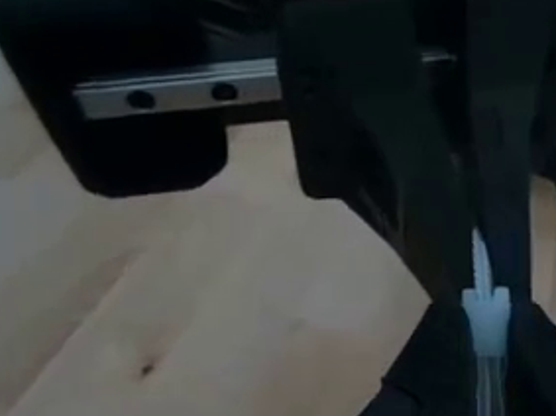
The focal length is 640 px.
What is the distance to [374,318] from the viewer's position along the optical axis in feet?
1.071

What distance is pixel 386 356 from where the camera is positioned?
31.0 cm

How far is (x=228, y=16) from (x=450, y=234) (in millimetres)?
422

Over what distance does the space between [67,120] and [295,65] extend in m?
0.058

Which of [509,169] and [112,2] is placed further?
[112,2]

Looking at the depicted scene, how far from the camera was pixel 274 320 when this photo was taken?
1.059 feet

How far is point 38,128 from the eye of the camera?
0.415 m

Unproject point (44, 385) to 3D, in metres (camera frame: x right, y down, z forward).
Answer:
(-0.095, 0.074, 0.291)

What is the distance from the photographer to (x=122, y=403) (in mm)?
287

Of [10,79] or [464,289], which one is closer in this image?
[464,289]

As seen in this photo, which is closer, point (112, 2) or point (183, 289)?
point (112, 2)

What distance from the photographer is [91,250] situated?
1.144 ft

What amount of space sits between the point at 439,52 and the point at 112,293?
0.732ft

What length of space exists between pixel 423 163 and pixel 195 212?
25.6cm

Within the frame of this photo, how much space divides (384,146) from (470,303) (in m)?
0.044

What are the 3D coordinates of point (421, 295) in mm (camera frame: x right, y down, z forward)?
(78, 48, 340)

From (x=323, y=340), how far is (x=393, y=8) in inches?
8.19

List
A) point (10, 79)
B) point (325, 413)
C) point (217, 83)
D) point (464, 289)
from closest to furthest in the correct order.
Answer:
point (464, 289)
point (217, 83)
point (325, 413)
point (10, 79)

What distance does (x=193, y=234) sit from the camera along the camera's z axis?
1.184ft

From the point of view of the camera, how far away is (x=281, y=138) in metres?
0.432

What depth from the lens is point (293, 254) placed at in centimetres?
35.6

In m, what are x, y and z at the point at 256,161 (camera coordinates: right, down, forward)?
(-0.011, -0.029, 0.410)

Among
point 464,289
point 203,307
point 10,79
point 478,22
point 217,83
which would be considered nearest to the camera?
point 464,289
